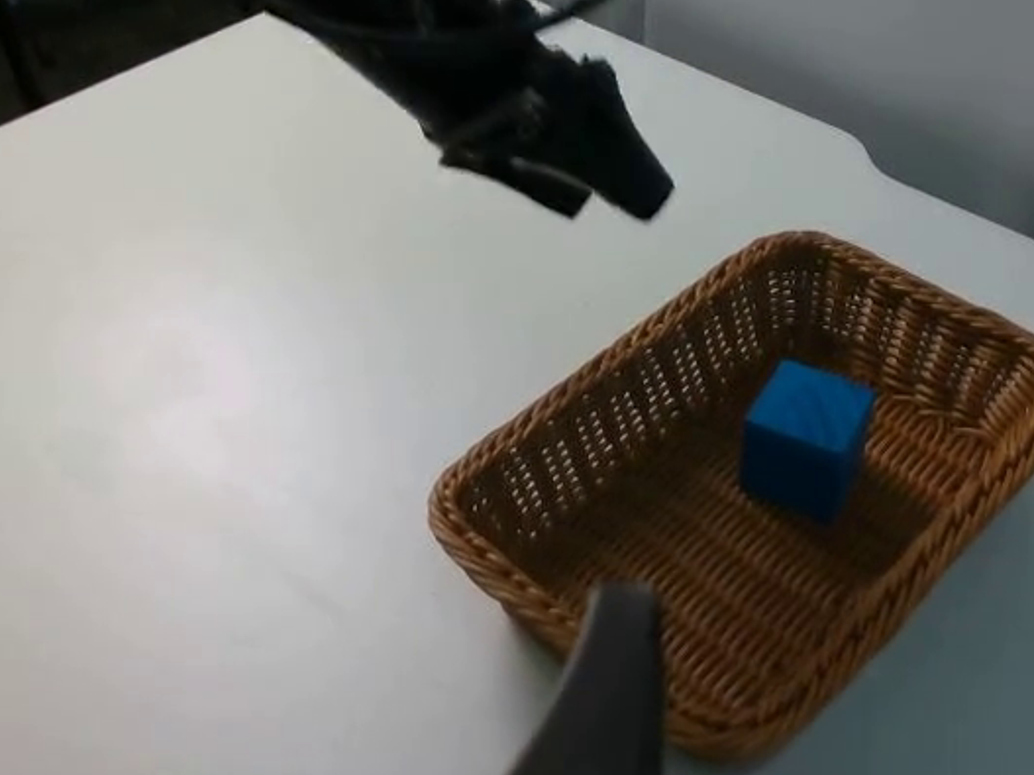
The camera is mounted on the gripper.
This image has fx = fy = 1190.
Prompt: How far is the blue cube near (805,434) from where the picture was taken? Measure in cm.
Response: Depth: 57.0 centimeters.

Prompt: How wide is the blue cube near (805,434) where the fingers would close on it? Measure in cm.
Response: 5.7 centimeters, roughly.

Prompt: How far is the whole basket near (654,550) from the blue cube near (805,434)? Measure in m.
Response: Looks like 0.094 meters.

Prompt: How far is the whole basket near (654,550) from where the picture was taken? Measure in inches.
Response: 23.1 inches from the camera.

